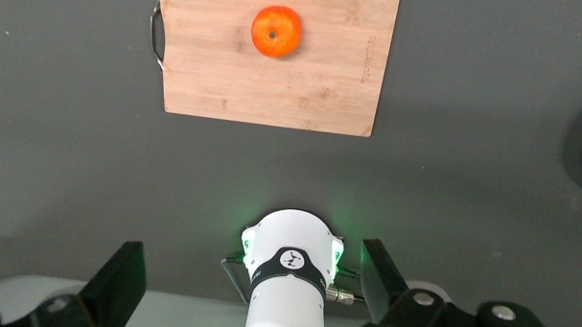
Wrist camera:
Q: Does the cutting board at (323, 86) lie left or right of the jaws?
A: Right.
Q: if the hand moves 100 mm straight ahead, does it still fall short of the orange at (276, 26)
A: Yes.
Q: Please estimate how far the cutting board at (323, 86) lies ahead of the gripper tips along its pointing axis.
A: Approx. 0.398 m.
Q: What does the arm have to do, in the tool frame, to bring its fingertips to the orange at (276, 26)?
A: Right 0.008 m, up 0.158 m, forward 0.322 m.
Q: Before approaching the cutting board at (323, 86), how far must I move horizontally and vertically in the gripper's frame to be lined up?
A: Right 0.077 m, up 0.083 m.
